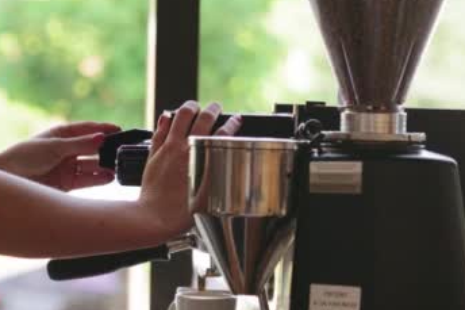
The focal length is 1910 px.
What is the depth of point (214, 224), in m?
1.950
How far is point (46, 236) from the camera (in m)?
2.006
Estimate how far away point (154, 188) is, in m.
2.015
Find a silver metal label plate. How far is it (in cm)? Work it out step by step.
Location: (337, 178)
Edge pixels: (310, 176), (362, 178)
Span in pixels = sqrt((362 - 310)**2 + (178 - 176)**2) = 52 px
True span ~ 5.3 cm
Distance = focal length * true span / span in pixels = 1910 * 5.3 / 52 = 194.7 cm
